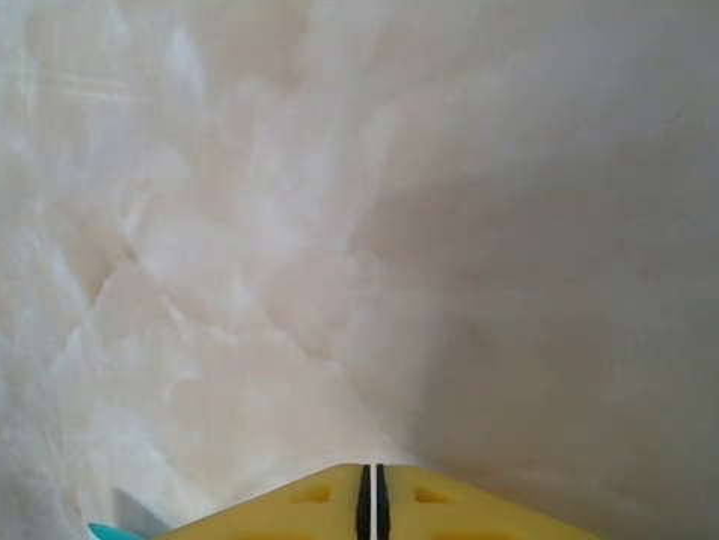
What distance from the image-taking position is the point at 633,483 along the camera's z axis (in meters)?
0.076

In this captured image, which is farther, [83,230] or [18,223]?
[18,223]

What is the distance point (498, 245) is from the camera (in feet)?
0.280

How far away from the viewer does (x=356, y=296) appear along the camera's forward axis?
104 mm

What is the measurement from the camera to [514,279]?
0.276 ft

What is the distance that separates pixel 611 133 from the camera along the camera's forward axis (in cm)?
7.3

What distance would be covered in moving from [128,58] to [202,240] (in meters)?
0.051

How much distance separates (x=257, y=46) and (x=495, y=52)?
5.1 centimetres

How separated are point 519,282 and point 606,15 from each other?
0.036 m

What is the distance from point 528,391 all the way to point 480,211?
0.027 meters

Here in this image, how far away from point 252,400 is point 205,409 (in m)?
0.018

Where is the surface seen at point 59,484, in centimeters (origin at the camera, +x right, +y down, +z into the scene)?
(-10.2, 7.3, 20.1)

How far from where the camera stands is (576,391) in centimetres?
8.0

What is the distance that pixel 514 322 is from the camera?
0.085 metres

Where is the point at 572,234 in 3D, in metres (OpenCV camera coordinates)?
(0.028, -0.005, 0.078)

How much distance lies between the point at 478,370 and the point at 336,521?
32 mm

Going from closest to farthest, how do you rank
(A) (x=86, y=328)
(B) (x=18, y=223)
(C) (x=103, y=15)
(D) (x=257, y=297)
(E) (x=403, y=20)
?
(E) (x=403, y=20), (D) (x=257, y=297), (C) (x=103, y=15), (A) (x=86, y=328), (B) (x=18, y=223)

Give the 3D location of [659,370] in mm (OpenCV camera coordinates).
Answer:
(37, 12, 73)

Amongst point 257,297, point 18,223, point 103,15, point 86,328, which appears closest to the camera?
point 257,297

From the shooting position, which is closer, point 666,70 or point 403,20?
point 666,70

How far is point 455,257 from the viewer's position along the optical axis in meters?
0.090

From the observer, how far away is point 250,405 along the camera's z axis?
0.418 ft

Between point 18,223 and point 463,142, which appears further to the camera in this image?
point 18,223
